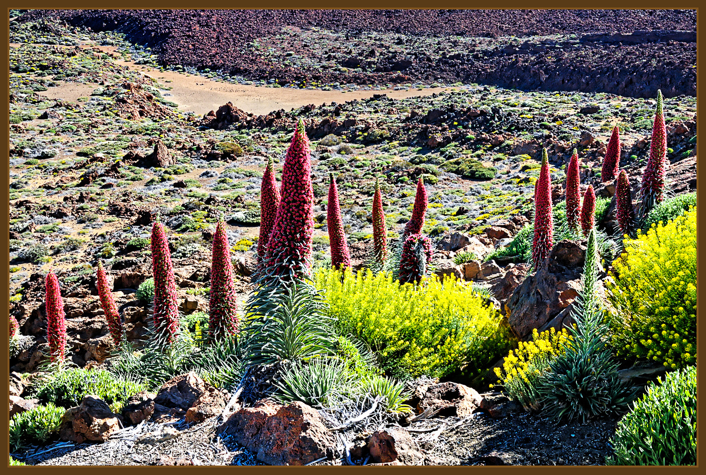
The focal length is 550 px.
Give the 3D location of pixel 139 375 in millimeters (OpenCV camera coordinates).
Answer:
(-3076, 1990, 7898)

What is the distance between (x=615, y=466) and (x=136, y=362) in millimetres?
6592

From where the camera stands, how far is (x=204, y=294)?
55.0 ft

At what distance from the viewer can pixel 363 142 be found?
142 feet

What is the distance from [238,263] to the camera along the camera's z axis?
1900cm

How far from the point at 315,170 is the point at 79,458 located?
104ft

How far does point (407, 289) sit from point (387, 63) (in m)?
69.6

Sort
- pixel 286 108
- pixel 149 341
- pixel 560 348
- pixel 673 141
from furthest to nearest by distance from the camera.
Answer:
pixel 286 108
pixel 673 141
pixel 149 341
pixel 560 348

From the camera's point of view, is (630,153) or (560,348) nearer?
(560,348)

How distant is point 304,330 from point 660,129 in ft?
25.4

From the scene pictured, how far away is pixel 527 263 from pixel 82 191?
25422 mm

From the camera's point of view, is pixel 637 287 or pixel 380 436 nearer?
pixel 380 436

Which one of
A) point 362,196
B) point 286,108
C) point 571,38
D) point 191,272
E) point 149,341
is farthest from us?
point 571,38

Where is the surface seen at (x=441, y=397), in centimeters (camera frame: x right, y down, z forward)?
(101, 183, 625)

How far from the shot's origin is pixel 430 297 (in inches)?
330

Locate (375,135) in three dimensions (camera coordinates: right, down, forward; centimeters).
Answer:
(180, -811, 4356)

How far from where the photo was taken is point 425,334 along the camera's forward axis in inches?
304

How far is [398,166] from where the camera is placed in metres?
35.5

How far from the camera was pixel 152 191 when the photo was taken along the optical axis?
3022 centimetres

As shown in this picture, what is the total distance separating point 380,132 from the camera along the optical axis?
4422cm

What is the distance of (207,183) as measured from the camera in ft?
108

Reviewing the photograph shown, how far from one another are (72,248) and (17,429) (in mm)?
18051
